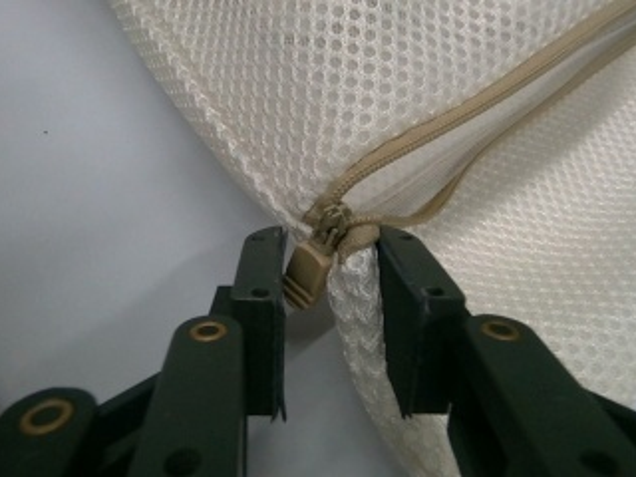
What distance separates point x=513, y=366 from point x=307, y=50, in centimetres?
My estimate is 7.9cm.
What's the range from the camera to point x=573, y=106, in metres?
0.180m from the camera.
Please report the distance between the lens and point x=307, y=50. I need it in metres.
That's 0.102m.
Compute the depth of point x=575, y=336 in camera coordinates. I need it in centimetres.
12.2cm.
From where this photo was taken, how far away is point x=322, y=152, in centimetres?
Point x=322, y=152 sits about 9.6cm away.
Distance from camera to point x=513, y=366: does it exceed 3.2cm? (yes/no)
yes
